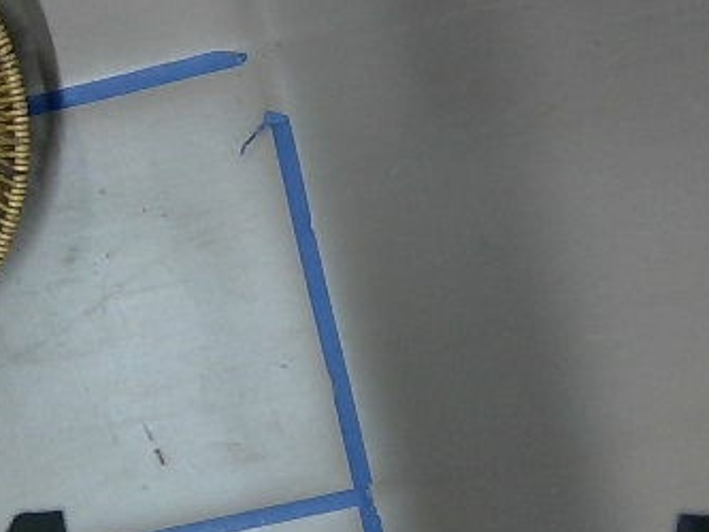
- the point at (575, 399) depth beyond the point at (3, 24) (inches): 3
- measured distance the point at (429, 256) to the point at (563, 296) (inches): 3
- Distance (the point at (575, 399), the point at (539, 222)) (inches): 4
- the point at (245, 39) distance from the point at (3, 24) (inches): 4
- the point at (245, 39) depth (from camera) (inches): 19
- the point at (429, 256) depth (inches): 20
